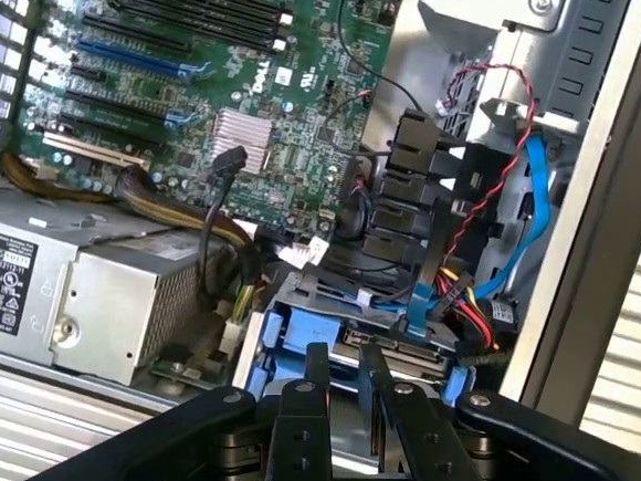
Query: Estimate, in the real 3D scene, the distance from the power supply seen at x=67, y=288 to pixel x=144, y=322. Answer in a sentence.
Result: The distance is about 4.4 cm.
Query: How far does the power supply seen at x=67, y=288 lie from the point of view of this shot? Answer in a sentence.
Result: It's 22.2 cm away.
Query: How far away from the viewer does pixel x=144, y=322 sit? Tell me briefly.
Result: 22.4 cm or so.
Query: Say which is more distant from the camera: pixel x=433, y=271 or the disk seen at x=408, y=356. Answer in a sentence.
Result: The disk seen at x=408, y=356 is farther.
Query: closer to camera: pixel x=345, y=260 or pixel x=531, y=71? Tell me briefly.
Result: Looks like pixel x=531, y=71.
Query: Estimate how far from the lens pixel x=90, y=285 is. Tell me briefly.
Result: 22.2 cm or so.
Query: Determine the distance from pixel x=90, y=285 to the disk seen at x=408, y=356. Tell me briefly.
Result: Roughly 17.3 cm in a straight line.
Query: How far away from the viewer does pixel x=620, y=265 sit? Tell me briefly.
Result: Roughly 21.2 cm.
